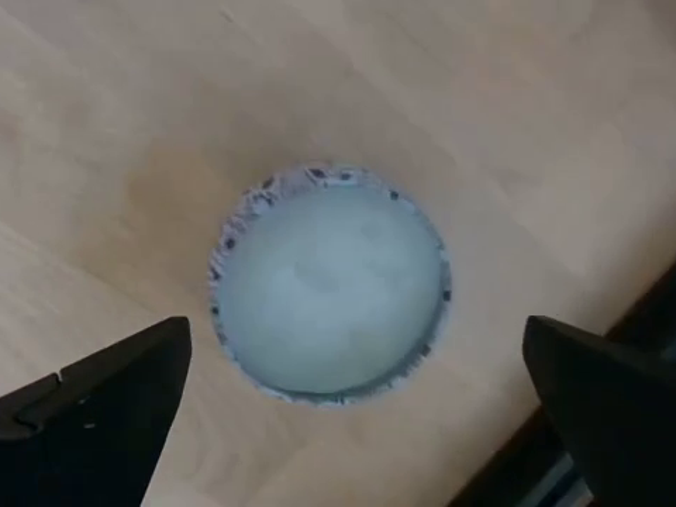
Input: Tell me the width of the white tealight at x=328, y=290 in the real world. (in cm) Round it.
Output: Something like 6 cm.
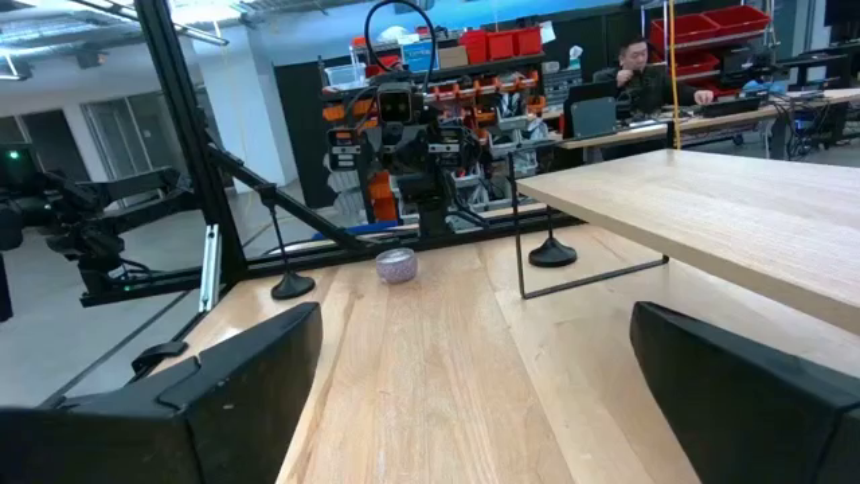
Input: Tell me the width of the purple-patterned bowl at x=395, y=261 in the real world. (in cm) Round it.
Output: Something like 6 cm.
